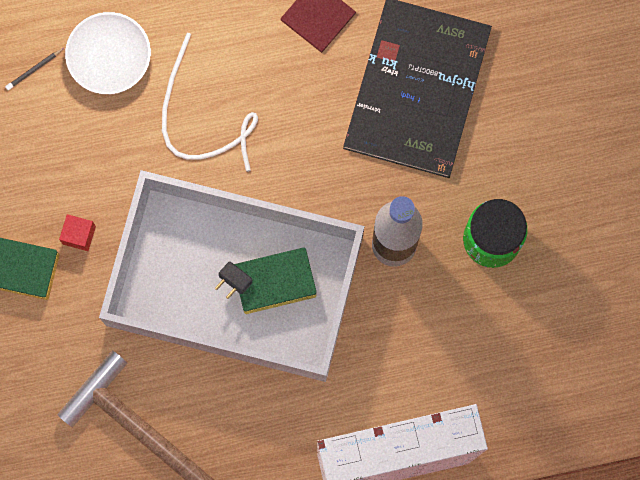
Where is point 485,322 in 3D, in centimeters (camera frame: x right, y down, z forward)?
(21.9, 10.9, 229.7)

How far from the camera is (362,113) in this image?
2.335m

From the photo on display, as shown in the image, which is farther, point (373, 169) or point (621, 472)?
point (621, 472)

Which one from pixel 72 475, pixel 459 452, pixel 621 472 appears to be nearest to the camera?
pixel 459 452

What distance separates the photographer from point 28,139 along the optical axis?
2.344 metres

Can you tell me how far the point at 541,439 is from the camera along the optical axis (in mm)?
2268

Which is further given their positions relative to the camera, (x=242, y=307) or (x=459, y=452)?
(x=242, y=307)

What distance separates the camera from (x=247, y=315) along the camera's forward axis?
2.296 m

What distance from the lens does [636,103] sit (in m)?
2.354

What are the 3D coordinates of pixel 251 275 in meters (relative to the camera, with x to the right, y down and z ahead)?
(-0.090, 0.046, 2.273)

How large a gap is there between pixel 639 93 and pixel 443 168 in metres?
0.290

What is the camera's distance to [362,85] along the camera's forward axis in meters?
2.342

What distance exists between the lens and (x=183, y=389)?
228.0 centimetres

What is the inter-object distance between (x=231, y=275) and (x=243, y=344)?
97 mm

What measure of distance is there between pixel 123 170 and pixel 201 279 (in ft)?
0.602

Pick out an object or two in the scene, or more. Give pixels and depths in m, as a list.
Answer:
- hammer (126, 417): 2.248 m

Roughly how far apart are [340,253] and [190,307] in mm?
211

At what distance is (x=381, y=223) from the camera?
7.089ft
